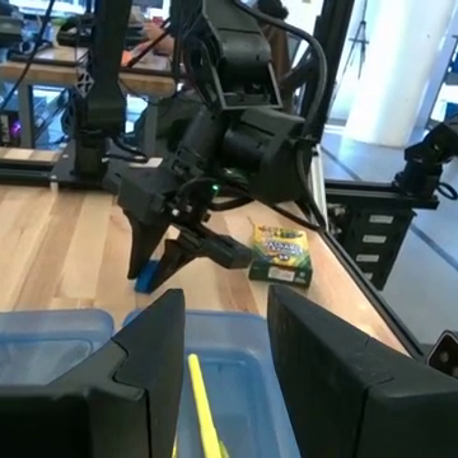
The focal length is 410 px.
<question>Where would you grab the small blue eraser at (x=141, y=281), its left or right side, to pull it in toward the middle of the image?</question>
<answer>right</answer>
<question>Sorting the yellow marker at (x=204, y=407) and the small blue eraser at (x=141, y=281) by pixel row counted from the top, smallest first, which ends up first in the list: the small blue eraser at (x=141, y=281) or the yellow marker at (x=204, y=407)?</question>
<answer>the small blue eraser</answer>
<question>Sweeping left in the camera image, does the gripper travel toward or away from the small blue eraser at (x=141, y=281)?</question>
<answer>toward</answer>
